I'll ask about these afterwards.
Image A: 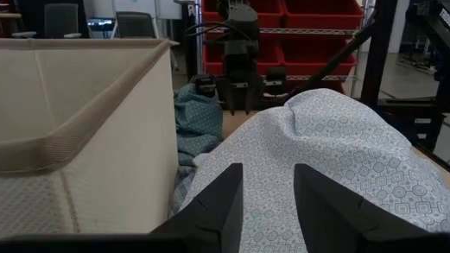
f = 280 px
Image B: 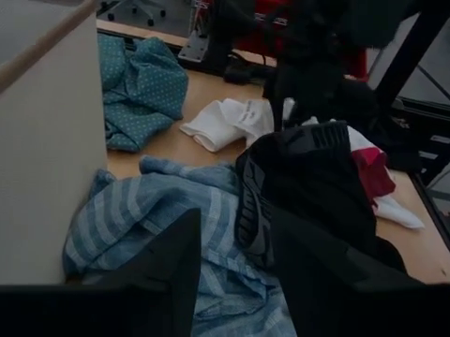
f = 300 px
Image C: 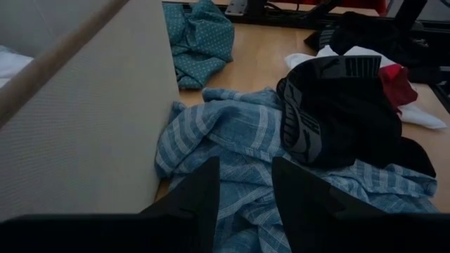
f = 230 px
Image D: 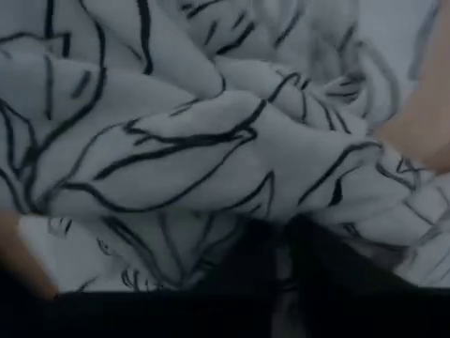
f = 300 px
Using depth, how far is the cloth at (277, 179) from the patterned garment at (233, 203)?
1.4 centimeters
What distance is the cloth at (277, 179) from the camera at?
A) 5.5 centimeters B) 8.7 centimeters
B) 8.7 centimeters
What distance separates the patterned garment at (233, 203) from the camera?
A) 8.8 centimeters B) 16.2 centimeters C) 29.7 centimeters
A) 8.8 centimeters
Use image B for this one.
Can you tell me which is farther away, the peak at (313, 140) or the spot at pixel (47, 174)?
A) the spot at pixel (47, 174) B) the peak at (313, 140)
B) the peak at (313, 140)
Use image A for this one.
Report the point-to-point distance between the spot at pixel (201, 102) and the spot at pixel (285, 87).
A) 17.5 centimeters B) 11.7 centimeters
A) 17.5 centimeters
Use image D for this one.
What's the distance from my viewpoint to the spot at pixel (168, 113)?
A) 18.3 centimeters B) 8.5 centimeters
B) 8.5 centimeters
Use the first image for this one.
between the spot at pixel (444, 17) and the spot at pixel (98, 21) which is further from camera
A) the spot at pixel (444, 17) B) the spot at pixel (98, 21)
B) the spot at pixel (98, 21)
